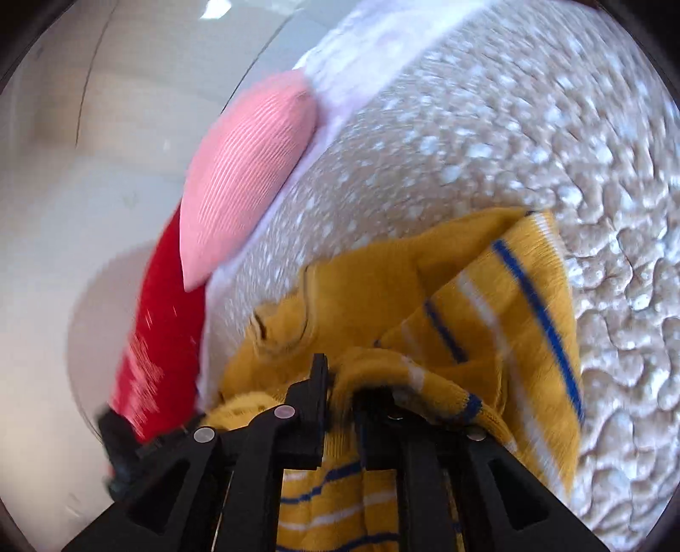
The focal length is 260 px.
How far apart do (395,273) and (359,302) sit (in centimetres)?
3.0

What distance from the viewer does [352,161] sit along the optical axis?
22.9 centimetres

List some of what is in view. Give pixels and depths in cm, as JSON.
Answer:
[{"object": "sweater", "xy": [489, 297], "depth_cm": 8.9}, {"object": "pink pillow", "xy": [247, 170], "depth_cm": 28.8}]

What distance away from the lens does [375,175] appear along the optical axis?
7.74 inches

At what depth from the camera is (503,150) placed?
107mm

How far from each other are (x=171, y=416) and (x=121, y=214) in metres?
1.730

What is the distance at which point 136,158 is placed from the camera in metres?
1.469

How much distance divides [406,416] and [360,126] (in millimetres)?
267

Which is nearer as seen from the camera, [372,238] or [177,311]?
[372,238]

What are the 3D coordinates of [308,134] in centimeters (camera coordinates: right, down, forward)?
(-3.4, -20.1, 29.8)

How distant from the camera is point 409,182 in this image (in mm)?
164

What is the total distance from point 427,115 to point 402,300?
0.483ft

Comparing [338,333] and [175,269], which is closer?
[338,333]

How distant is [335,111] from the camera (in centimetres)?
30.7

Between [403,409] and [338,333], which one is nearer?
[403,409]

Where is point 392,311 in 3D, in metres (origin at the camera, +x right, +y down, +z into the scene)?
(0.031, 0.012, 0.141)

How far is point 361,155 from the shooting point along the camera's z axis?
0.220m

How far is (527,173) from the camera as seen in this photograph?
3.72 inches
